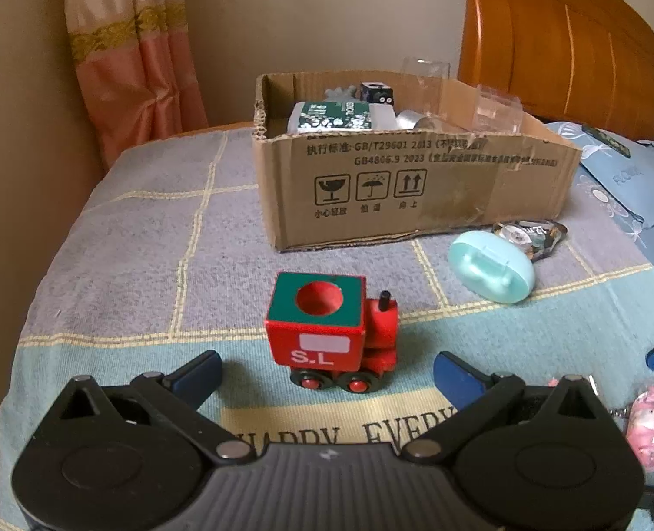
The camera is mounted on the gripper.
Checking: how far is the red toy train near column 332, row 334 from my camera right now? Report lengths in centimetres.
approximately 11.0 cm
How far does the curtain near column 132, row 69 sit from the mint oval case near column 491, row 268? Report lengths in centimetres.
approximately 61.4 cm
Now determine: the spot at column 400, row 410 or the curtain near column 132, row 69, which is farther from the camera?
the curtain near column 132, row 69
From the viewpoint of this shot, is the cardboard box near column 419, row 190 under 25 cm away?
yep
